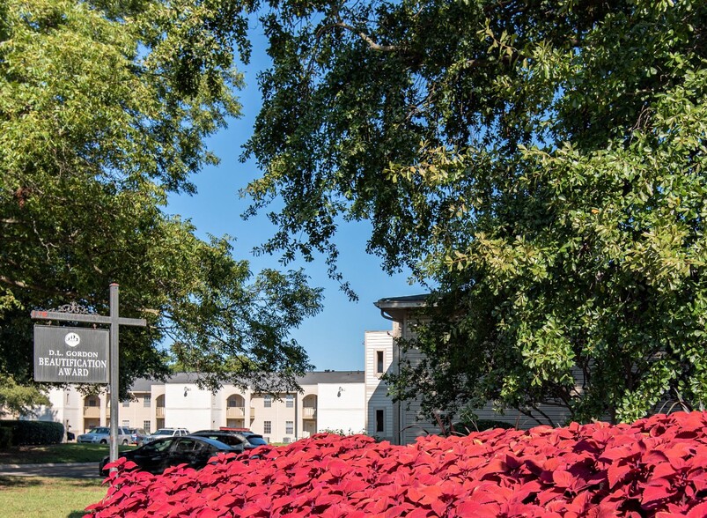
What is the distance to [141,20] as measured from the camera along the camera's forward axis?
16000mm

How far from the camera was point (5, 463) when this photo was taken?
1174 inches

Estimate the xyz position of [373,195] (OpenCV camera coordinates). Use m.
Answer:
(0.31, -0.97, 10.95)

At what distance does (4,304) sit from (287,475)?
12.5 m

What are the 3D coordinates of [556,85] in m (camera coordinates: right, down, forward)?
(2.46, -2.10, 8.74)

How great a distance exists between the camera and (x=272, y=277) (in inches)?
736

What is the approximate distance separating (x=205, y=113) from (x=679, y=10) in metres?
16.8

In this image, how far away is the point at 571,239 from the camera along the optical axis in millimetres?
7793

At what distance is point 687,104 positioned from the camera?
7.36 meters

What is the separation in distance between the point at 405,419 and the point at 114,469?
18.0 metres

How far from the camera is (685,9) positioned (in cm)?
788

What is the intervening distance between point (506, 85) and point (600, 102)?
155 cm

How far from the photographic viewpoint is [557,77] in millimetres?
8484

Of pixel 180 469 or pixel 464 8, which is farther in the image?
pixel 464 8

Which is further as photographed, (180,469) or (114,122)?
(114,122)

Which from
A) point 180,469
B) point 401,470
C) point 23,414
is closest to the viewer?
point 401,470

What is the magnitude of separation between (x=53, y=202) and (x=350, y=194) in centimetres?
626

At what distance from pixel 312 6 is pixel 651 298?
7.31 metres

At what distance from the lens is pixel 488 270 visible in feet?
27.6

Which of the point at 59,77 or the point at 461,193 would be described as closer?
the point at 461,193

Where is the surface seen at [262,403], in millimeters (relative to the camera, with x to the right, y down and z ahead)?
(-8974, 14245, 71188)

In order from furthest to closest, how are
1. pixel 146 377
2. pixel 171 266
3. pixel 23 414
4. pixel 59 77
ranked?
pixel 23 414 → pixel 146 377 → pixel 171 266 → pixel 59 77

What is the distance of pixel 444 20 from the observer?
10.5 m
